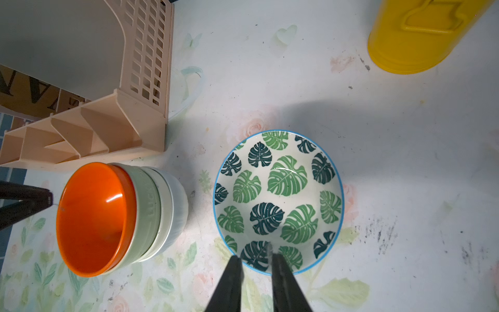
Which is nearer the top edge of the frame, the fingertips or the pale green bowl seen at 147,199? The pale green bowl seen at 147,199 is closer to the top edge than the fingertips.
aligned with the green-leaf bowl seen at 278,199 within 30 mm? no
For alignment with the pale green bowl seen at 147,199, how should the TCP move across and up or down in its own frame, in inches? Move the gripper 4.7 in to the left and 1.4 in down.
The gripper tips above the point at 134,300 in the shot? Yes.
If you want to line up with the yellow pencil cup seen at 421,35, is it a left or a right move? I'd say right.
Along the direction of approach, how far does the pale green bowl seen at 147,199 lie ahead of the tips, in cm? The pale green bowl seen at 147,199: 9.6 cm.
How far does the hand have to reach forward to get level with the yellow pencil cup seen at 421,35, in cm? Something like 14.8 cm.
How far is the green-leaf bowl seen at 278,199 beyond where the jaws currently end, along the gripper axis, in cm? 10.8 cm in the pointing direction.
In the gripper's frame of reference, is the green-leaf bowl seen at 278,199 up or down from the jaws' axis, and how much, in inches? The up/down move of the end effector in its own frame that lines it up with the green-leaf bowl seen at 278,199 is 1.8 in down.
